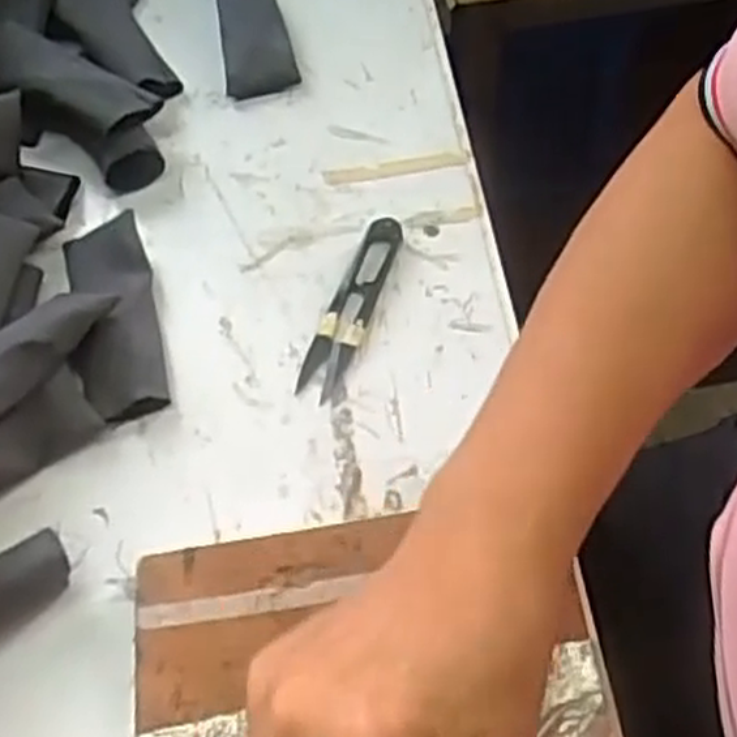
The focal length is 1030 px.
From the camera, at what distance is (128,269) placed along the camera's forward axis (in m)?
0.516

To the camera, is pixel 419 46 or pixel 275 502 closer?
pixel 275 502

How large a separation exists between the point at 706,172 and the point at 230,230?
10.49 inches

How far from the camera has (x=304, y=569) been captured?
0.440 meters

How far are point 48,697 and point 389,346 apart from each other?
8.03 inches

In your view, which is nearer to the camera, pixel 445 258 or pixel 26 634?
pixel 26 634

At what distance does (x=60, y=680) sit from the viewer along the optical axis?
1.445 feet

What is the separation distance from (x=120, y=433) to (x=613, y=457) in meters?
0.249

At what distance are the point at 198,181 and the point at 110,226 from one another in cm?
5.9

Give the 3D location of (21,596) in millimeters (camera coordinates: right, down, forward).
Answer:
(-135, 88, 431)

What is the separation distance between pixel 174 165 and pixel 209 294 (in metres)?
0.088

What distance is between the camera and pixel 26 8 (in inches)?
22.56

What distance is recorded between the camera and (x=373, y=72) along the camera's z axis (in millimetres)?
587

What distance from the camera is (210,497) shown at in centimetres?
47.1

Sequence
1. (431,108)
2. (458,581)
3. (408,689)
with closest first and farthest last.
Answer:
1. (408,689)
2. (458,581)
3. (431,108)

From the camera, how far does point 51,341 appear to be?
0.469 m

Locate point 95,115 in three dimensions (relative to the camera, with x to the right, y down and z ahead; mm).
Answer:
(-140, -131, 534)

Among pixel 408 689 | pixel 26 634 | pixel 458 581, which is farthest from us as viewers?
pixel 26 634

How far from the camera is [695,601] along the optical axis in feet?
1.722

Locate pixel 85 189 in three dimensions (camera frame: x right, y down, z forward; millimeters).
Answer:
(-151, -97, 560)

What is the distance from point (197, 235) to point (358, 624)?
309mm

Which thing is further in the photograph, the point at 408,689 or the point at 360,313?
the point at 360,313

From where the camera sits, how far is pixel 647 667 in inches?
20.75
